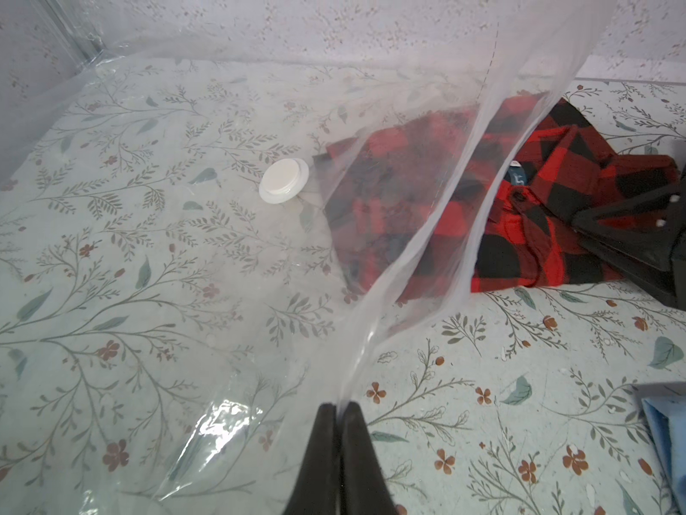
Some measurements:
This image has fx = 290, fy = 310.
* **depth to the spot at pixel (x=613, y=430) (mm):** 205
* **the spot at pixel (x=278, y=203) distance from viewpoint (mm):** 301
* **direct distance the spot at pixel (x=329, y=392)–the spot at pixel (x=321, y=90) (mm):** 344
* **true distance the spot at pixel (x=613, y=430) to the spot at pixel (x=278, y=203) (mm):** 326
